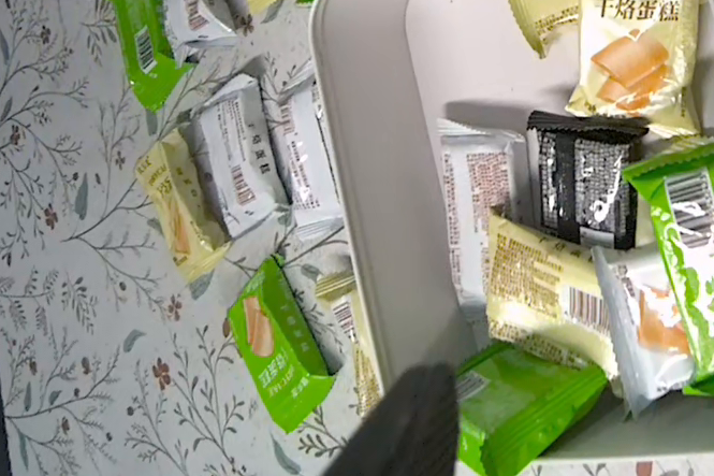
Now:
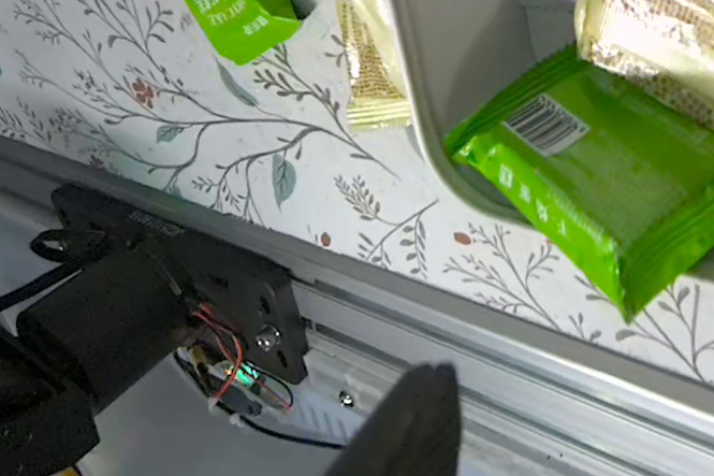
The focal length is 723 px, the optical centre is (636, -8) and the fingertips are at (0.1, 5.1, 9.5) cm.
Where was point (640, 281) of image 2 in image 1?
[499, 459]
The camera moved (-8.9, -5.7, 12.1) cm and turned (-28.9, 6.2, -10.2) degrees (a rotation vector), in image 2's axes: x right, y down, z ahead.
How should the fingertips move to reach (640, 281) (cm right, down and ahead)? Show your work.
Same point in image 1: (499, 459)
Lens distortion: small, but non-square pixels can throw off triangulation
Depth by eye ~ 15.3 cm
Right of the camera ~ 0.1 cm
Down from the camera ~ 5.7 cm
From the fingertips = (right, down, depth) - fingertips = (0.1, 5.7, 15.3) - (0.1, 5.1, 9.5) = (0.0, 0.6, 5.8) cm
Between the fingers? no
